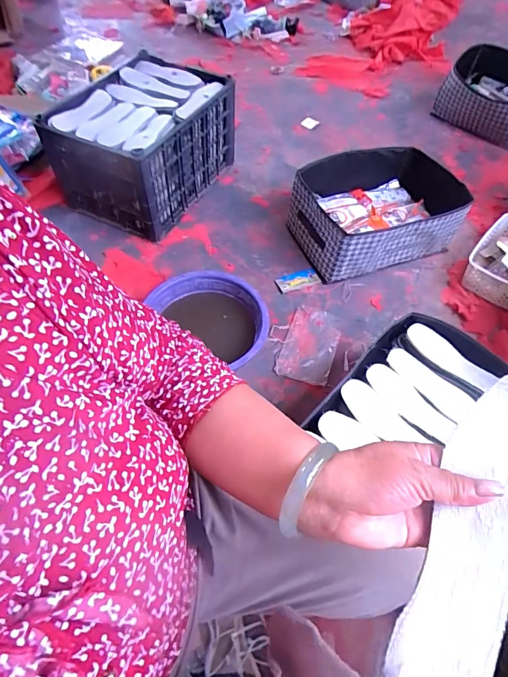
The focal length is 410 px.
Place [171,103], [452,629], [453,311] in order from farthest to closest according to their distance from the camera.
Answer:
[171,103], [453,311], [452,629]

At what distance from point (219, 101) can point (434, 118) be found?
92.7 cm

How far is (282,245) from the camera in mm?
1250

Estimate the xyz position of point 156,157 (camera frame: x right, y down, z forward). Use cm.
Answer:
(-26.3, -48.8, 109.8)

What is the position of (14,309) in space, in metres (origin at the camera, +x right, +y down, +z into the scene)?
(-0.125, -0.015, 0.213)

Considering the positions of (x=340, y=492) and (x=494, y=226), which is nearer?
(x=340, y=492)

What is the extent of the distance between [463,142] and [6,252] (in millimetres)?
1795

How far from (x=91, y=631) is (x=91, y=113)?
4.631 ft

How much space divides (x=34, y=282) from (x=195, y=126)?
115.2cm

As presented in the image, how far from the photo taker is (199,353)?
0.379 m

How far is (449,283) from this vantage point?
3.788 feet

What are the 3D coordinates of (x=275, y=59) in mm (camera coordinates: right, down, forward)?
(115, -1465, 2144)

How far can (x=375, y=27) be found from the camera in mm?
2015

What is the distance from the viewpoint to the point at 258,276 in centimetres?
117.3

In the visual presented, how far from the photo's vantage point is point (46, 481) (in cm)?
21.8

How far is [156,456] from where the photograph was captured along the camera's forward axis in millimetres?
292

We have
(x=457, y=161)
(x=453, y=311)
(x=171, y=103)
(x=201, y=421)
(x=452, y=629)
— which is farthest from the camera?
(x=457, y=161)

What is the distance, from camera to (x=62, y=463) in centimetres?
22.5

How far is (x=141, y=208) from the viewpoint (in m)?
1.171

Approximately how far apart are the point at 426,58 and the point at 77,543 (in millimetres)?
2456

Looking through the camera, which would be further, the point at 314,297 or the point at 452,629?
the point at 314,297

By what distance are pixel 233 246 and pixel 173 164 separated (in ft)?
0.959

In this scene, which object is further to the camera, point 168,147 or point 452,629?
point 168,147
